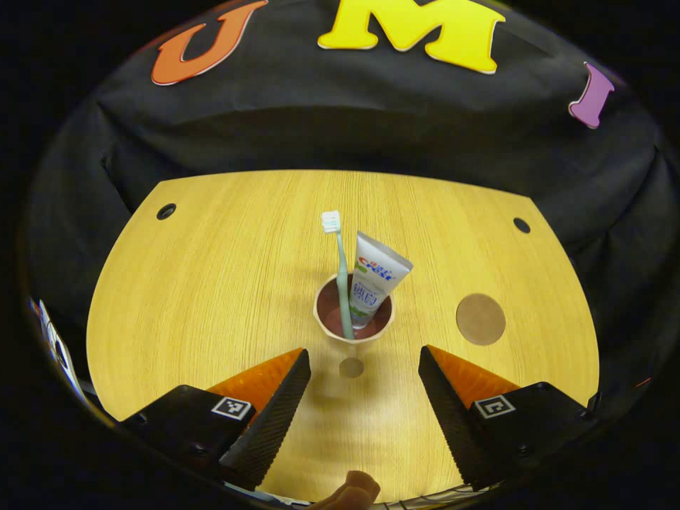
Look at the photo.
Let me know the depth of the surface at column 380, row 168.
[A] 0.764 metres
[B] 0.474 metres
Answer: [B] 0.474 metres
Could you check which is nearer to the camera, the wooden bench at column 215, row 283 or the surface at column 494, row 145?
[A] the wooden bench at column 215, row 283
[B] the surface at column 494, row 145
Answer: [A] the wooden bench at column 215, row 283
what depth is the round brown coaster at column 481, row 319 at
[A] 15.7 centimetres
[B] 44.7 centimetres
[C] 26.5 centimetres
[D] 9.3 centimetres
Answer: [C] 26.5 centimetres
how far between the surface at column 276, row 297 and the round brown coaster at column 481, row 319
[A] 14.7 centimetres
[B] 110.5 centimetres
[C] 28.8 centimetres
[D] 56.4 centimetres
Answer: [C] 28.8 centimetres
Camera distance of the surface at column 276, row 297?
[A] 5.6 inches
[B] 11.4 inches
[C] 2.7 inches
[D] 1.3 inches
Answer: [B] 11.4 inches
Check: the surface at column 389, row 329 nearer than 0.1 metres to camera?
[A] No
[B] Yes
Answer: [A] No
